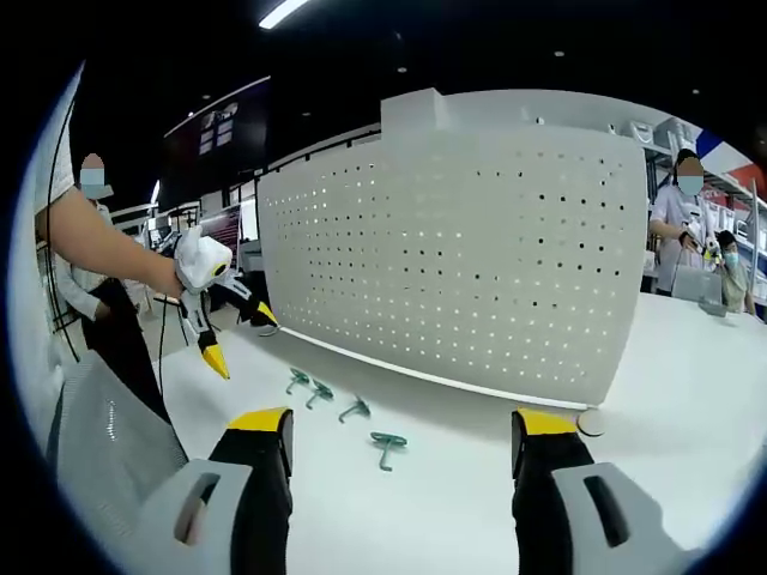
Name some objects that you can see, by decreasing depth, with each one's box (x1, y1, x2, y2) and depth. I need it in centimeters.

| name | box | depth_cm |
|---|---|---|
| green plastic hook | [306, 379, 333, 410] | 36.7 |
| white pegboard | [259, 126, 646, 405] | 28.3 |
| green plastic hook | [370, 432, 407, 472] | 27.2 |

